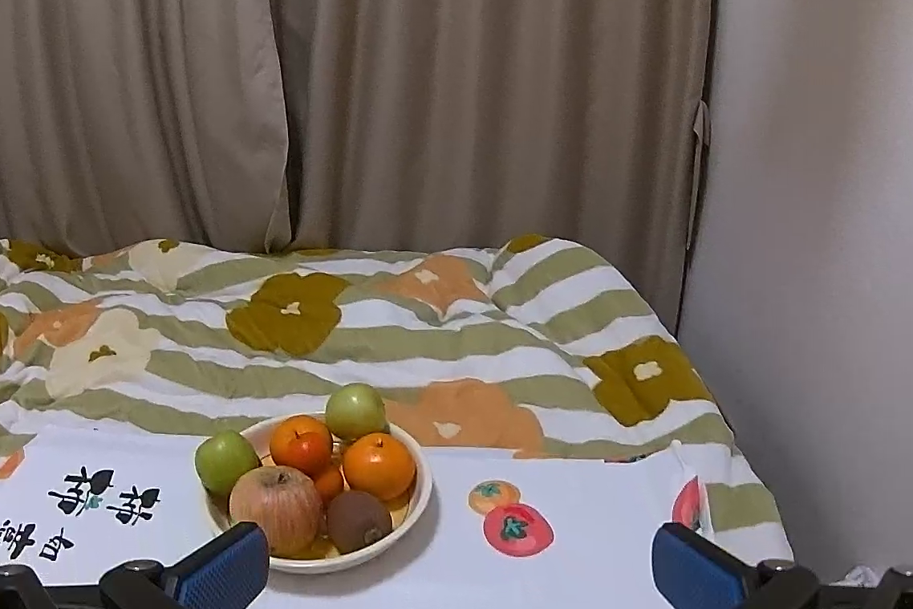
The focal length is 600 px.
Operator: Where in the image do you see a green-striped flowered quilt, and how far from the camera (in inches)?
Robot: [287, 343], 43.2 inches
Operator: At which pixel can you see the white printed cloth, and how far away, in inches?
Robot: [528, 591], 17.4 inches
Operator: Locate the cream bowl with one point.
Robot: [419, 501]
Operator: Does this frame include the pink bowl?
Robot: No.
